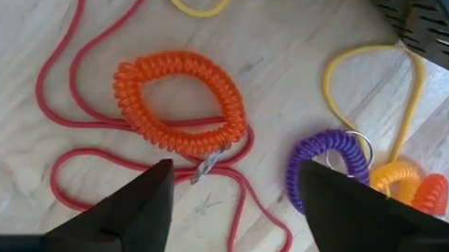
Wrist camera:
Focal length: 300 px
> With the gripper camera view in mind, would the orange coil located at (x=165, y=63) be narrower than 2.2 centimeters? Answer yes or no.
no
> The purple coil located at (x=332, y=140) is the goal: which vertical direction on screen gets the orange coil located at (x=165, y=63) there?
down
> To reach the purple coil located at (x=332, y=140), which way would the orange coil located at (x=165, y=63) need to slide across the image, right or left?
right
